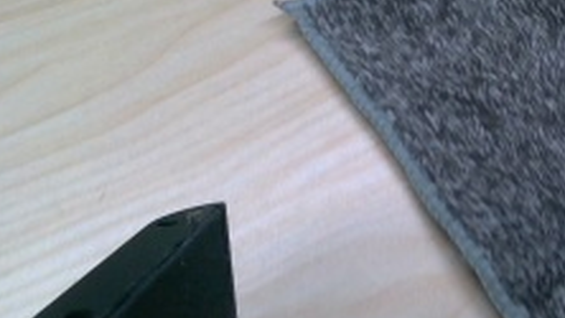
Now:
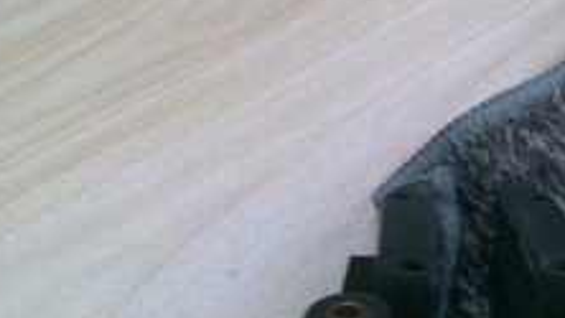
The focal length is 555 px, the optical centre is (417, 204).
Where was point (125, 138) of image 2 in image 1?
out of view
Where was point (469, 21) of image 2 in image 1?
out of view
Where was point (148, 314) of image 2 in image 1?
[193, 44]
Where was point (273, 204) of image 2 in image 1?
[269, 1]
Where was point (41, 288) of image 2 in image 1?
[132, 28]
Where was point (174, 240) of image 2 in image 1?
[210, 13]
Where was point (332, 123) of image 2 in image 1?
out of view
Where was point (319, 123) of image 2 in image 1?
out of view
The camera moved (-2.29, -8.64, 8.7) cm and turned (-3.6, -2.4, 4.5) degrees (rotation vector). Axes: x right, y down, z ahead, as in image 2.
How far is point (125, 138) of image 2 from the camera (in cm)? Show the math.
In image 1: out of view, so can't triangulate
Depth ~ 12.8 cm
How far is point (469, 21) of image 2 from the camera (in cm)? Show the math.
In image 1: out of view, so can't triangulate
Depth ~ 14.2 cm
